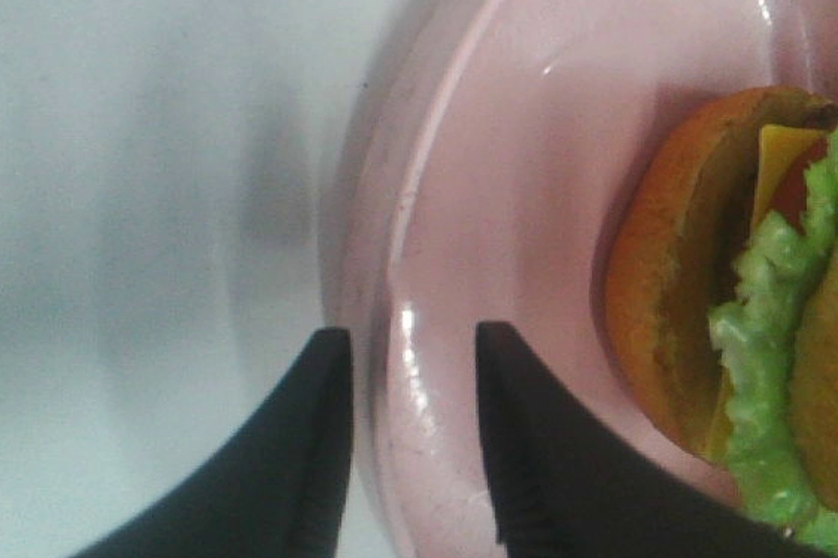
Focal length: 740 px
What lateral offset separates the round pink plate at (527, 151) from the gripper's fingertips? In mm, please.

Right: 29 mm.

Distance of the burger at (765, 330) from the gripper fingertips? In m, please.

0.091 m.

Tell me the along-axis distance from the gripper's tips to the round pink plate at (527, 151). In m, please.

0.062 m.

